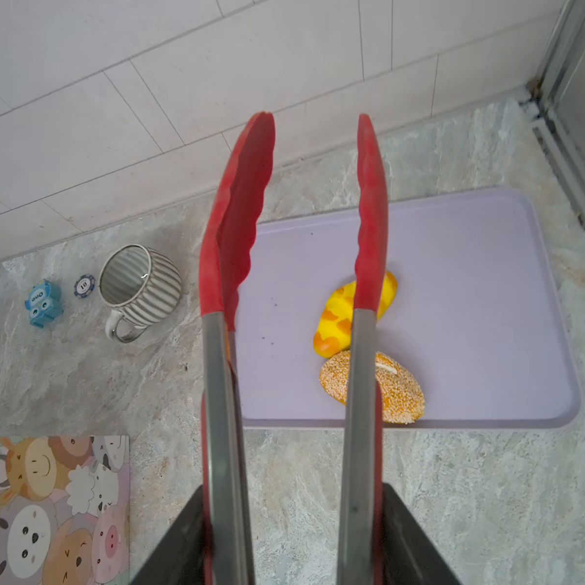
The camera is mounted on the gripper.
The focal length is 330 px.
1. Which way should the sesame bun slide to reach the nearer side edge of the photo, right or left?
Right
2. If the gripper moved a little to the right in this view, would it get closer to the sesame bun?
Yes
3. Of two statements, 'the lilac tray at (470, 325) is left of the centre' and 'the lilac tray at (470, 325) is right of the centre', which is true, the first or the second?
The second
